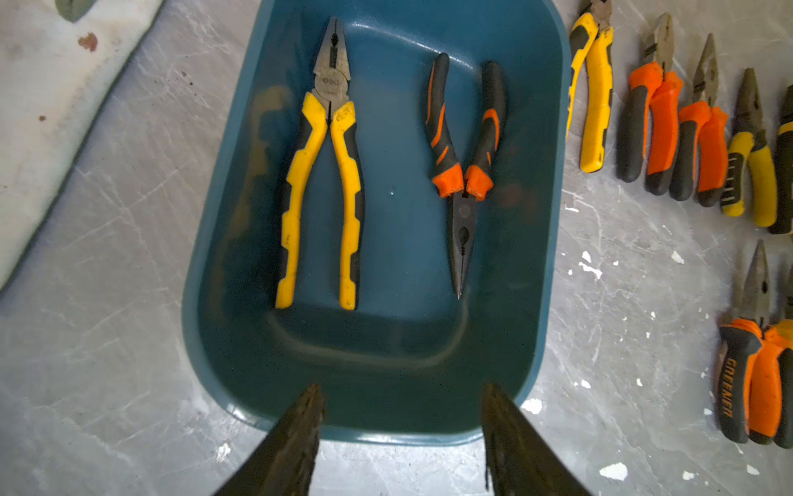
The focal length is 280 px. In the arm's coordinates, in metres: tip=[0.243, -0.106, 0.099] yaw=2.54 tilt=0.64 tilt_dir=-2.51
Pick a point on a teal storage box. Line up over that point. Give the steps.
Teal storage box: at (400, 360)
Spot straight below the gripper: (366, 340)
Offset right in the picture ≈ 0.022 m
Offset up in the picture ≈ -0.013 m
Picture right, in the arm's axes = (cos(yaw), sin(yaw)) = (cos(2.54), sin(2.54)) = (-0.824, 0.566)
Picture up, in the arm's axes = (-sin(yaw), cos(yaw)) = (-0.566, -0.824)
Move = offset right × picture right + offset up × picture up = 0.022 × (-0.824, 0.566) + (-0.013) × (-0.566, -0.824) = (-0.011, 0.023) m
New position = tip + move = (0.243, -0.106) + (-0.011, 0.023) = (0.232, -0.083) m
Length of the move = √((-0.011)² + 0.023²) = 0.025 m
Lined up to begin with (within 0.02 m)? 0.025 ≥ 0.02, so no
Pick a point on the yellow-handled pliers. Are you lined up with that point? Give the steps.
Yellow-handled pliers: at (328, 107)
Spot straight below the gripper: (366, 340)
Offset right in the picture ≈ -0.027 m
Offset up in the picture ≈ 0.138 m
Picture right, in the arm's axes = (cos(yaw), sin(yaw)) = (cos(2.54), sin(2.54)) = (-0.824, 0.566)
Picture up, in the arm's axes = (-sin(yaw), cos(yaw)) = (-0.566, -0.824)
Move = offset right × picture right + offset up × picture up = -0.027 × (-0.824, 0.566) + 0.138 × (-0.566, -0.824) = (-0.056, -0.129) m
New position = tip + move = (0.243, -0.106) + (-0.056, -0.129) = (0.187, -0.235) m
Length of the move = √((-0.056)² + (-0.129)²) = 0.141 m
Lined up (within 0.02 m)? 0.141 ≥ 0.02, so no
